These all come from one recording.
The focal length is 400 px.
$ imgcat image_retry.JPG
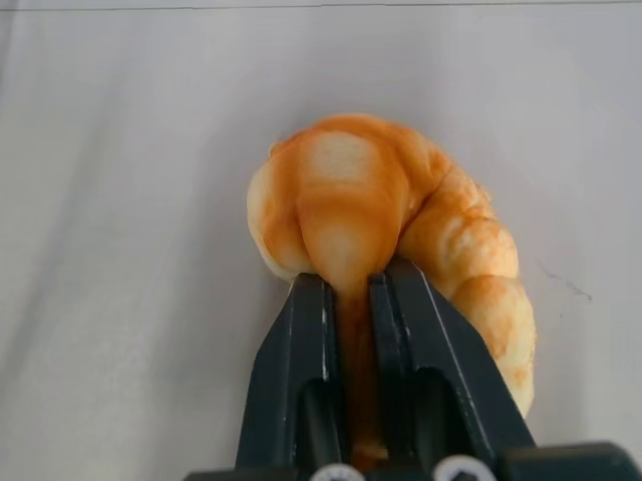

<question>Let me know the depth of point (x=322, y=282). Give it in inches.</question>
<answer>3.2 inches</answer>
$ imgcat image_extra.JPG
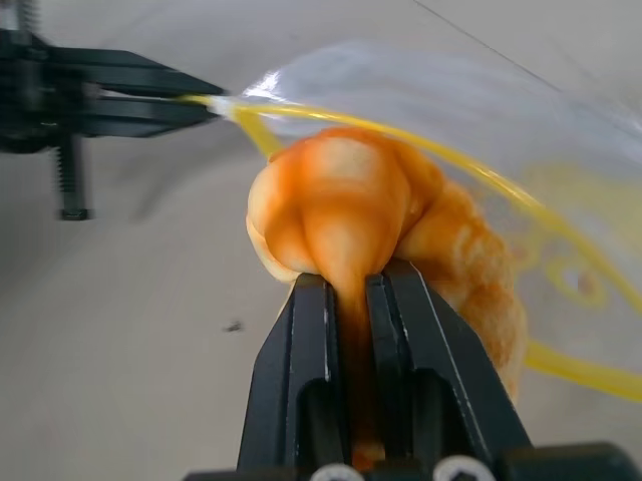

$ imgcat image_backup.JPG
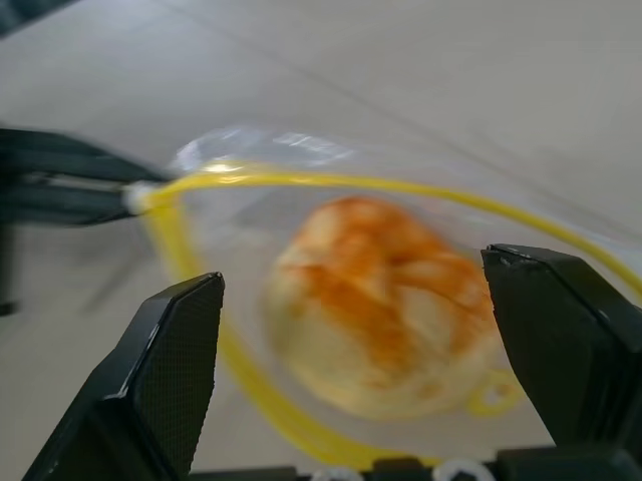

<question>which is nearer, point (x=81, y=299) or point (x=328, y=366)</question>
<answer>Point (x=328, y=366)</answer>
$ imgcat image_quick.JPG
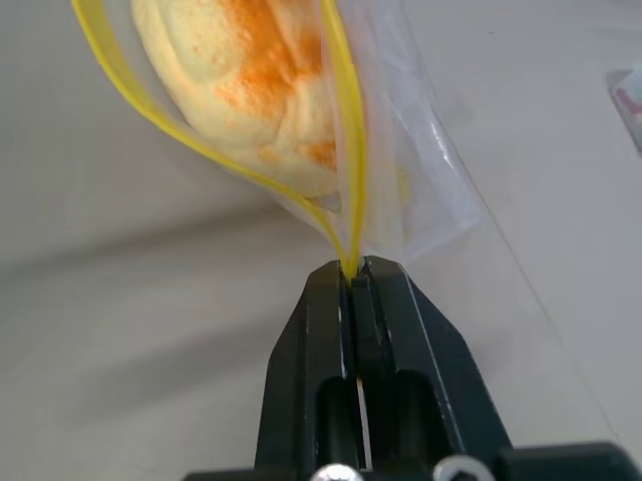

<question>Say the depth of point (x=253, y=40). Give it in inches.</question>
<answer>4.2 inches</answer>
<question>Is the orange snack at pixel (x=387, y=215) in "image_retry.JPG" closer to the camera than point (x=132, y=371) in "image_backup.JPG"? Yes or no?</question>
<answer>No</answer>
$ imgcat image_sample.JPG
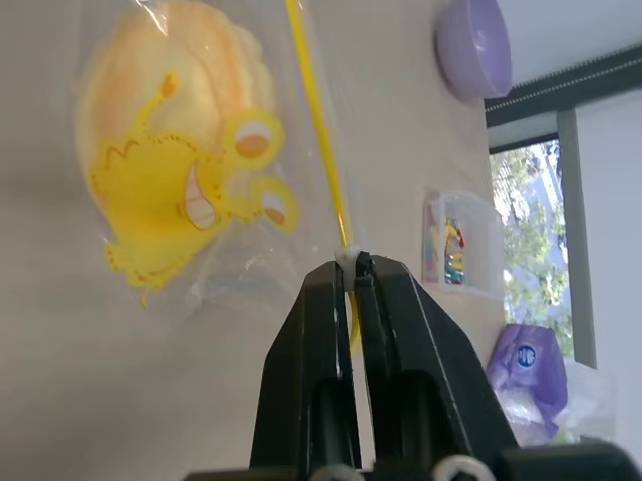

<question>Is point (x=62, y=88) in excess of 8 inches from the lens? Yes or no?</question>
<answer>No</answer>
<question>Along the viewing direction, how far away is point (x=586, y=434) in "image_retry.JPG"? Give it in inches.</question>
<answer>4.1 inches</answer>
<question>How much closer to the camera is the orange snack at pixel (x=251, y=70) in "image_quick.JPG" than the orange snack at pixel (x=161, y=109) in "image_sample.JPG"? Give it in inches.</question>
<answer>1.0 inches</answer>
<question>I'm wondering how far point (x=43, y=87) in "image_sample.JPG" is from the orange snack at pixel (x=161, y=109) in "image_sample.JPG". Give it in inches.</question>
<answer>2.3 inches</answer>
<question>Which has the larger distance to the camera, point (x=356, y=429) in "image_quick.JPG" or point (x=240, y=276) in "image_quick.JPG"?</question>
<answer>Point (x=240, y=276) in "image_quick.JPG"</answer>
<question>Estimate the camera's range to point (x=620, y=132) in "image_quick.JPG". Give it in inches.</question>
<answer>9.3 inches</answer>
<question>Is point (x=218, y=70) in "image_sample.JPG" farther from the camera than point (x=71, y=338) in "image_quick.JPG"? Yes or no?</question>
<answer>Yes</answer>
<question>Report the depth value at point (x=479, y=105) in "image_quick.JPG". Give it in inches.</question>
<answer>7.5 inches</answer>
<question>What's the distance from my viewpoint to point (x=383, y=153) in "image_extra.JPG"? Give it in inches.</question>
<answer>3.6 inches</answer>
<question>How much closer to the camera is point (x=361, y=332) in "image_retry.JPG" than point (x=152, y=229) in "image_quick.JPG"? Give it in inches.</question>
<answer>1.6 inches</answer>
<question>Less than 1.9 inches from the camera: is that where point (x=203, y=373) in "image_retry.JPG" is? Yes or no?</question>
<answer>No</answer>
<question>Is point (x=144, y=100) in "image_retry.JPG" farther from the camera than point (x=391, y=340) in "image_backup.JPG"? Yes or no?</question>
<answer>Yes</answer>
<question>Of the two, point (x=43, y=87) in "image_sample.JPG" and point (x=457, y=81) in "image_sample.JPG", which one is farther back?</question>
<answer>Point (x=457, y=81) in "image_sample.JPG"</answer>
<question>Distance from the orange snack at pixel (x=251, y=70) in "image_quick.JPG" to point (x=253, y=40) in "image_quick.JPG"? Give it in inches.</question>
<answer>0.3 inches</answer>
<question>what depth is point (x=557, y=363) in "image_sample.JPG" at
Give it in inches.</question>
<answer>16.1 inches</answer>
